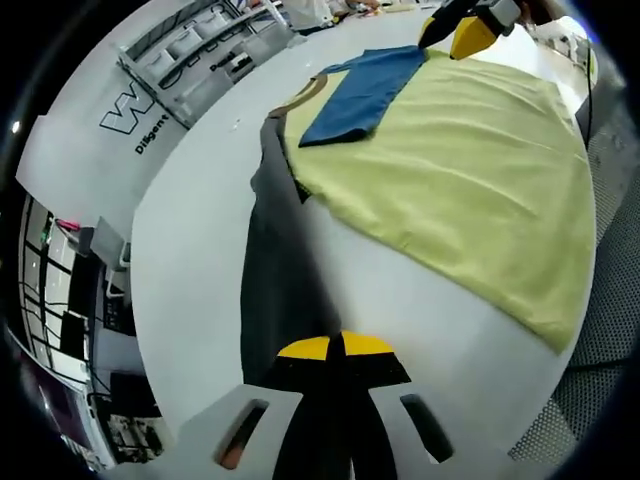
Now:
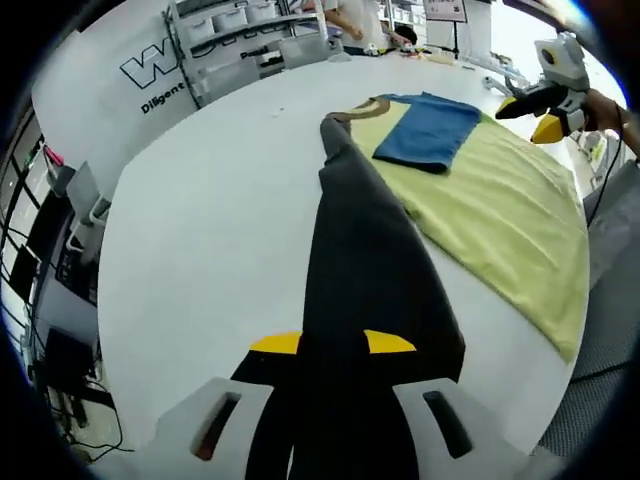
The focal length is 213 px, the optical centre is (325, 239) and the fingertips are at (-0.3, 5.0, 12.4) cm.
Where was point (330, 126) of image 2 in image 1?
[263, 128]
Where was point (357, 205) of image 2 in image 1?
[263, 206]
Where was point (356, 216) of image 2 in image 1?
[264, 218]
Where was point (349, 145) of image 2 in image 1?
[267, 146]
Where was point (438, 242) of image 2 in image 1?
[347, 221]
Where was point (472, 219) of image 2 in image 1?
[399, 180]
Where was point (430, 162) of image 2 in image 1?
[349, 130]
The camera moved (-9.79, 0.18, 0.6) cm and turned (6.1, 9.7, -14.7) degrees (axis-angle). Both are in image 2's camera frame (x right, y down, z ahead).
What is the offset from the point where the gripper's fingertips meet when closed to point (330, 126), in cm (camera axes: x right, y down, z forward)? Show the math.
Match in image 1: (263, 128)
Lens distortion: large, but it mostly cancels out here
With the camera's turn undone = (263, 128) rotated by (-6.1, -9.7, 14.7) degrees = (255, 134)
Shift in x = 255 − 330 = -75 px
Pixels from centre = 255 − 325 = -70 px
Depth = (focal length × move right − pixels from centre × move ahead) / shift = (213 × (-9.79) − (-70) × 0.6) / (-75) = (-2085.27 − (-42)) / (-75) = -2043.27 / (-75) = 27.2 cm
Right of the camera ≈ 0.7 cm
Down from the camera ≈ -16.0 cm
From the fingertips = (right, down, depth) − fingertips = (0.7, -16.0, 27.2) − (-0.3, 5.0, 12.4) = (1.0, -21.0, 14.8) cm
Between the fingers? no
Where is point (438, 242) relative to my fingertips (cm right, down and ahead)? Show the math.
Match in image 1: (347, 221)
Lens distortion: too large to triangulate
Estimated depth ≈ 15.1 cm
Right of the camera ≈ 8.9 cm
Down from the camera ≈ 0.2 cm
From the fingertips = (right, down, depth) − fingertips = (8.9, 0.2, 15.1) − (-0.3, 5.0, 12.4) = (9.2, -4.8, 2.7) cm
Between the fingers? no
